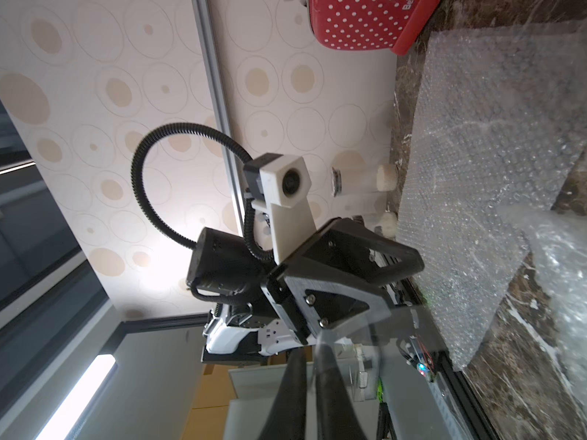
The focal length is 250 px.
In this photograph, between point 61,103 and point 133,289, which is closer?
point 61,103

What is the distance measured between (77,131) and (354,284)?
0.769 m

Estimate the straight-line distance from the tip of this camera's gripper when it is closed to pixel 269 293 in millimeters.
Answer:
111

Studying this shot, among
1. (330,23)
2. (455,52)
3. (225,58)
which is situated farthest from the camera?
(225,58)

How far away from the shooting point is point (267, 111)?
2.077ft

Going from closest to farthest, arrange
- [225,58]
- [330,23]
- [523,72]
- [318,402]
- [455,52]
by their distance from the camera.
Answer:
1. [318,402]
2. [523,72]
3. [455,52]
4. [330,23]
5. [225,58]

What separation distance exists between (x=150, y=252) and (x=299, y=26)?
70.9 centimetres

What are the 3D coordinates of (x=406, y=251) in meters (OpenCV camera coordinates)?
(0.080, 0.021, 0.169)

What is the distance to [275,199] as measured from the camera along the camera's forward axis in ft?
0.617

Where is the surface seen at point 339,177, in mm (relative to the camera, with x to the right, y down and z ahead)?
(111, -94, 580)

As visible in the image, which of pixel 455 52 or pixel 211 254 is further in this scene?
pixel 455 52

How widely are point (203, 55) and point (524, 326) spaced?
69.5 cm

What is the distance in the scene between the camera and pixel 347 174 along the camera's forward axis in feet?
1.918

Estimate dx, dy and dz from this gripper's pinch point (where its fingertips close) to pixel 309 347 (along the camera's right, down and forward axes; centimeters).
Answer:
(2.7, 19.8, 41.8)

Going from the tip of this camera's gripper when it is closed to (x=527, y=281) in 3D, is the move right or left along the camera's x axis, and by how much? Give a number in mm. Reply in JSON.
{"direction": "right", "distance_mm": 235}

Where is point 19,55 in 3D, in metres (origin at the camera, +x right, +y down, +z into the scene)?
(-0.577, -0.326, 0.564)

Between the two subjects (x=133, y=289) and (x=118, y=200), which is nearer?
(x=118, y=200)

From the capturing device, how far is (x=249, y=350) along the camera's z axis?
47.7 centimetres

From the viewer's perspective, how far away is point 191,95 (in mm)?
600

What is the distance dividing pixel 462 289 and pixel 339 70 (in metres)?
0.518

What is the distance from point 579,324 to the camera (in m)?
0.124

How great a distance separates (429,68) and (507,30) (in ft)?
0.515

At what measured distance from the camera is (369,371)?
0.867m

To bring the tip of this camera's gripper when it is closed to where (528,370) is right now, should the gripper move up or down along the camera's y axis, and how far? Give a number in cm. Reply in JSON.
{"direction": "down", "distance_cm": 9.9}

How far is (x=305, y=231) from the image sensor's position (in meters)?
0.232

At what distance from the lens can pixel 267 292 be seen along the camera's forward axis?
0.667 ft

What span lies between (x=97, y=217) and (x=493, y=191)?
906 millimetres
